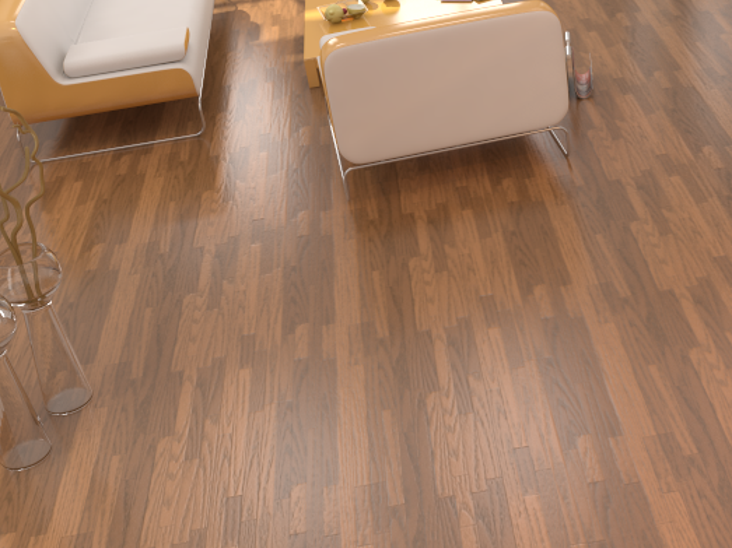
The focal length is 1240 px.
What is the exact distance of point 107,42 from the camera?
5637 millimetres

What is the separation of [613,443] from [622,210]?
1297 millimetres

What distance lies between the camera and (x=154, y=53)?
18.0 feet

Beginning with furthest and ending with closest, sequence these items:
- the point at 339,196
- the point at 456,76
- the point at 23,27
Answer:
1. the point at 23,27
2. the point at 339,196
3. the point at 456,76

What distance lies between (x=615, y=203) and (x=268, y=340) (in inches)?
54.3

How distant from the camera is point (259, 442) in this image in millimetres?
3694

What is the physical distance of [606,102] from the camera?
527cm

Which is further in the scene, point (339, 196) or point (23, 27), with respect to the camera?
point (23, 27)

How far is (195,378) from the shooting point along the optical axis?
4029mm

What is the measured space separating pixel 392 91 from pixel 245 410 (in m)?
1.42

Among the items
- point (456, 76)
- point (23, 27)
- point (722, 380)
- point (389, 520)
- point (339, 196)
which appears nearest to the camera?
point (389, 520)

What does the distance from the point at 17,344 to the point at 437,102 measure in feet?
5.64

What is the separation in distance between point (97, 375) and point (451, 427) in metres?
1.24

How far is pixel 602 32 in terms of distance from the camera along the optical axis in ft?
19.6

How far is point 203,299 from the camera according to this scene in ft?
14.5

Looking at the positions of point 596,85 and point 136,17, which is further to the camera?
point 136,17

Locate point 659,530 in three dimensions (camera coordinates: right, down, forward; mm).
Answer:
(736, 643, 3106)

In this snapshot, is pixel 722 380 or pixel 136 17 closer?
pixel 722 380

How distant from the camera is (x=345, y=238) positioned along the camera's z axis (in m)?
4.64

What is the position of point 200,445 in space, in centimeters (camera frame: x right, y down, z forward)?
(-48, 50, 373)

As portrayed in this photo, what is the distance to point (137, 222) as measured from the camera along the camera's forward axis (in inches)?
198

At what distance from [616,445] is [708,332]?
1.93 ft

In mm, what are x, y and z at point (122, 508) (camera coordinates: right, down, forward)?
(-666, 642, 3554)
